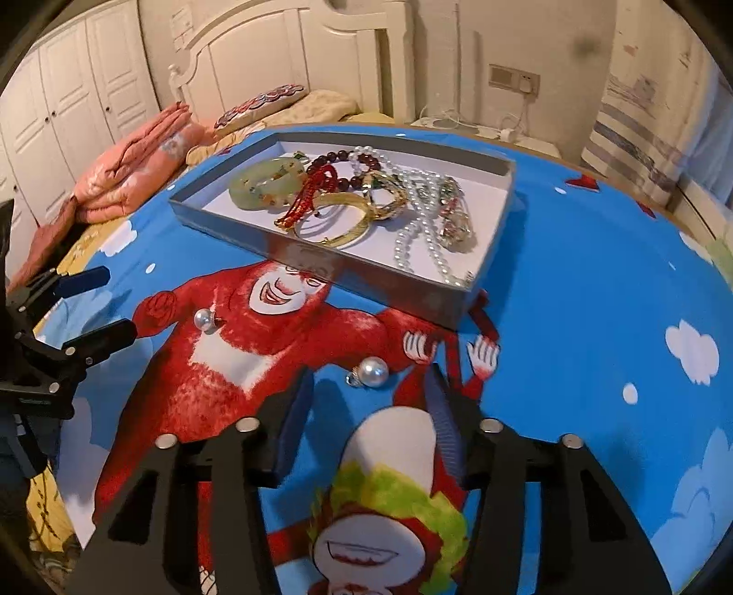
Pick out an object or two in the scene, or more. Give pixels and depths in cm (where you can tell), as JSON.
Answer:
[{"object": "loose pearl earring", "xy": [372, 372], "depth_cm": 12.3}, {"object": "pearl strand", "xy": [419, 228]}, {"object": "gold bangle", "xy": [331, 224]}]

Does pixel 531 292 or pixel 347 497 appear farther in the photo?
pixel 531 292

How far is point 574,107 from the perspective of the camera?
572mm

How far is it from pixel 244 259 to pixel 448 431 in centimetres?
17.9

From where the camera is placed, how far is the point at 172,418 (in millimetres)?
119

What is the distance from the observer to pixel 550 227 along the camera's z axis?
0.626 ft

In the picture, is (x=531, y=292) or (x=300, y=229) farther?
(x=300, y=229)

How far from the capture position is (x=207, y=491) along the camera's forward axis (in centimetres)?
9.6

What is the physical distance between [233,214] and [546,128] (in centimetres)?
100.8

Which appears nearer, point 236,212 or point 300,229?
point 300,229

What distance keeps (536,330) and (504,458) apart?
9.9 centimetres

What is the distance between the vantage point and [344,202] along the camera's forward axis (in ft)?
0.722

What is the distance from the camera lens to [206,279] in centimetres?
18.6

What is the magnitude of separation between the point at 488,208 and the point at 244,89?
1.469 metres

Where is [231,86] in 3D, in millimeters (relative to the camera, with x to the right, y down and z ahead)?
(-712, -1124, 1018)

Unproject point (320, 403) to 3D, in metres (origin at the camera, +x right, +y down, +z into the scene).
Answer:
(-0.022, 0.047, 0.125)

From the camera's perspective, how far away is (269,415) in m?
0.082

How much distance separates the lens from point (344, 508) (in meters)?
0.094
